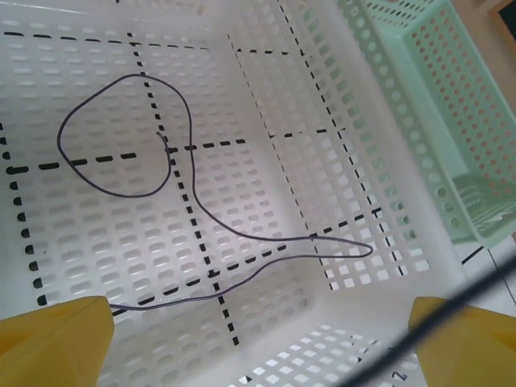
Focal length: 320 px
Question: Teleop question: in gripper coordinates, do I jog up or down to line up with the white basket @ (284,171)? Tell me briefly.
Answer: Shift down.

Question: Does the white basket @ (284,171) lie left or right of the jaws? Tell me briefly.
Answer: Right!

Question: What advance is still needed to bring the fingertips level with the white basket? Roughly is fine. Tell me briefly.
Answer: About 0.20 meters along the axis.

